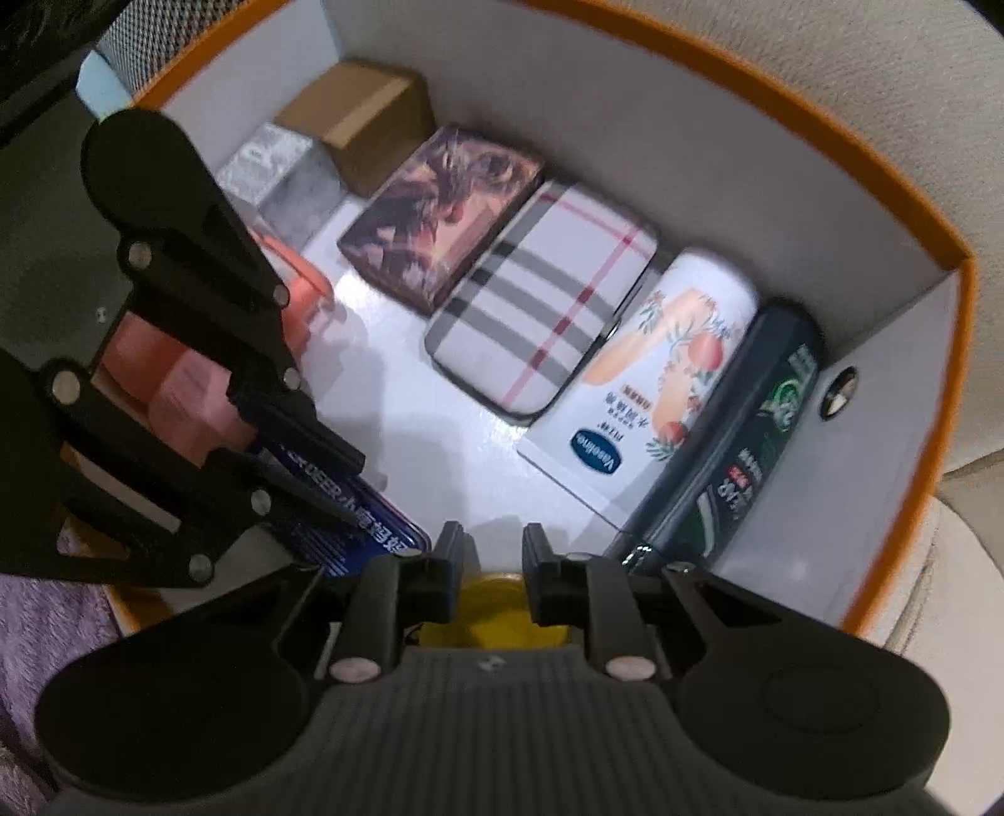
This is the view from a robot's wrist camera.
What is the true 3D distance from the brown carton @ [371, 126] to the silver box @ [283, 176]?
It comes to 4.9 cm.
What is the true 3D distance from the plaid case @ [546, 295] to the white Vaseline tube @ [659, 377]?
It comes to 5.6 cm.
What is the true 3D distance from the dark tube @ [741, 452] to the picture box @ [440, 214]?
It comes to 16.2 cm.
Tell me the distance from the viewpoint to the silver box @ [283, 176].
18.5 cm or so.
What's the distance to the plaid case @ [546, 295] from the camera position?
Depth: 18.6 cm.
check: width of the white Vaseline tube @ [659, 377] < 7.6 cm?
Yes.
